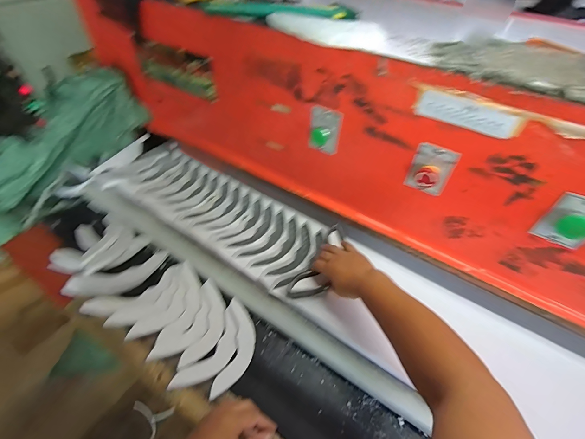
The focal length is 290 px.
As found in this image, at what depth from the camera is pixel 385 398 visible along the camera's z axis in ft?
1.689

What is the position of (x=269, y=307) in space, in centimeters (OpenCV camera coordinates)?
(-4.9, 18.4, 59.9)

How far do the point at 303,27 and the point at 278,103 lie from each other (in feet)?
0.485

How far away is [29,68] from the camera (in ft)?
3.494

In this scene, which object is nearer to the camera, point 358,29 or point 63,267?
point 358,29

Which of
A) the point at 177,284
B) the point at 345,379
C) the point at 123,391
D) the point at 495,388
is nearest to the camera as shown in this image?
the point at 495,388

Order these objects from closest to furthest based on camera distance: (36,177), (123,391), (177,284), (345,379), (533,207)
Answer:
(533,207), (345,379), (177,284), (36,177), (123,391)

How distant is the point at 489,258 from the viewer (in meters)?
0.551

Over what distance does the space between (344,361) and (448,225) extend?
0.329 m

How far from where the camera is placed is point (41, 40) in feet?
3.411

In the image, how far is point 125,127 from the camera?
0.874 metres

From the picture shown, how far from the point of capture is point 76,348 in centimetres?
127.7

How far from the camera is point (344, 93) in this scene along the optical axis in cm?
51.3

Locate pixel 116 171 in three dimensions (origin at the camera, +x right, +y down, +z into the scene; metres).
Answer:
(-0.525, -0.143, 0.856)

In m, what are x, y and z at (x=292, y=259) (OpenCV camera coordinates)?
(0.001, 0.093, 0.668)

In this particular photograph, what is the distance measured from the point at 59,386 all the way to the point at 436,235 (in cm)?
161.8

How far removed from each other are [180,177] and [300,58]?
505mm

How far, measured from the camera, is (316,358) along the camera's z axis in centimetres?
56.4

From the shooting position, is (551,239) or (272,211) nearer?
(551,239)

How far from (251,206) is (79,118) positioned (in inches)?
21.41

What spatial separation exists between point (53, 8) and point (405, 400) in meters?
1.585

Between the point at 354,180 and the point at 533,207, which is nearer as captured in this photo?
the point at 533,207

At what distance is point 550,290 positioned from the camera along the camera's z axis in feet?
1.673
